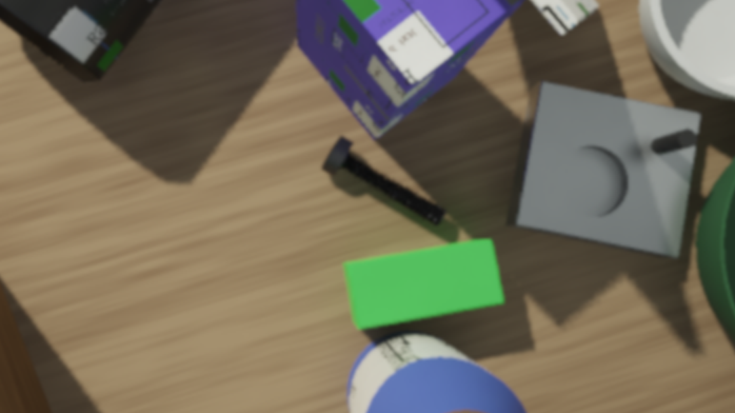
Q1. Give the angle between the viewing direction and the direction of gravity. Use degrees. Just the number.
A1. 6

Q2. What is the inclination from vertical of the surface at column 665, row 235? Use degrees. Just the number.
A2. 90

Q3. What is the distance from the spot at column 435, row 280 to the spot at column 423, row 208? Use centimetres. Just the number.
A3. 3.1

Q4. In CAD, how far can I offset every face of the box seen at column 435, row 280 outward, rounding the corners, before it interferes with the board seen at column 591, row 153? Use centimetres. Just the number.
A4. 1.3

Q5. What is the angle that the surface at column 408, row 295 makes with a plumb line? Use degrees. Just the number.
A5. 90

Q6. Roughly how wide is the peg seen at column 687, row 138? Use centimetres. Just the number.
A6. 0.7

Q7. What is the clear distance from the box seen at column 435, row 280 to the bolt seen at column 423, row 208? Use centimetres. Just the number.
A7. 0.7

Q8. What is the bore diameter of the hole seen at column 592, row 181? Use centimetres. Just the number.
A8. 2.7

